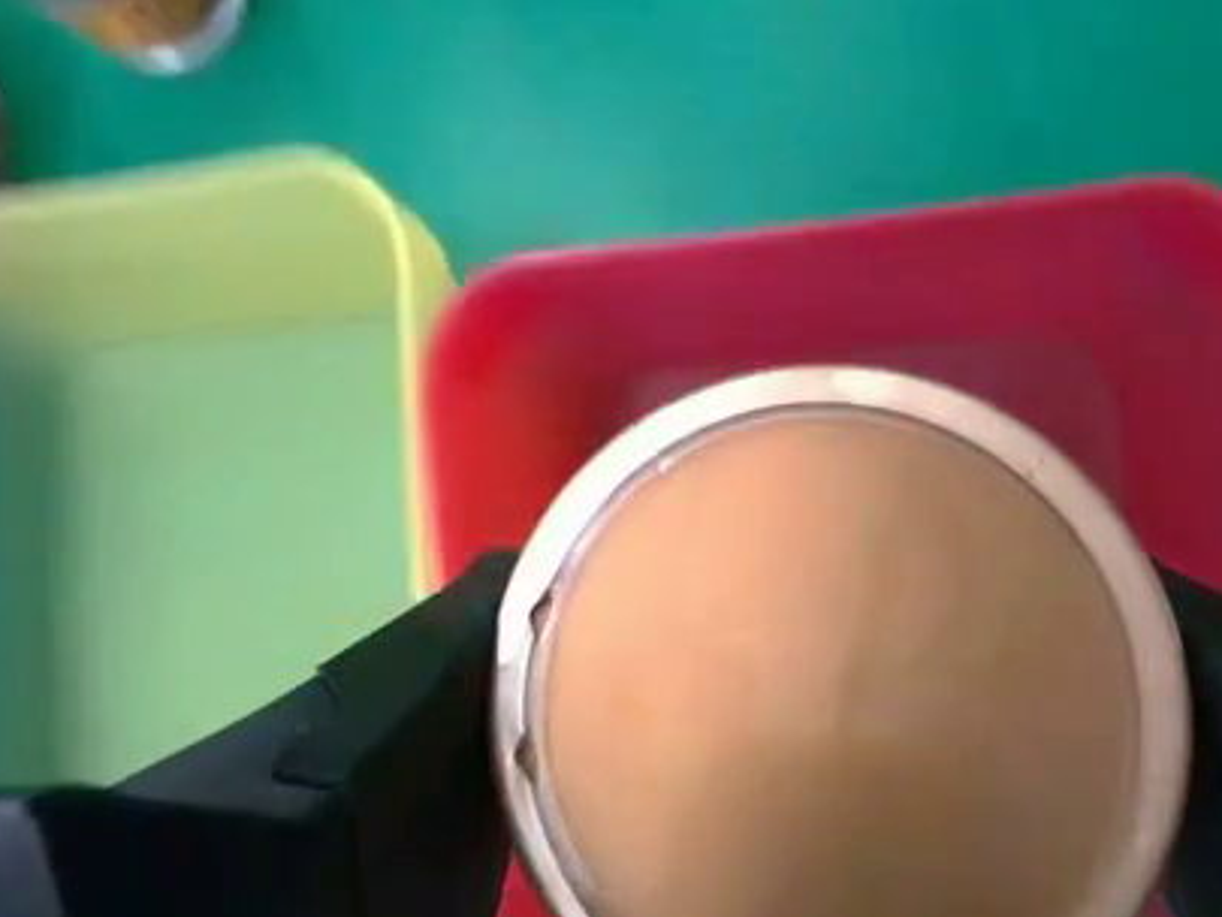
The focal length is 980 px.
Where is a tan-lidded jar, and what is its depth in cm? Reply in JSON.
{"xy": [843, 692], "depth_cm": 7.6}
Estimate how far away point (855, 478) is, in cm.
7.9
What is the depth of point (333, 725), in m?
0.066
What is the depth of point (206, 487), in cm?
22.2
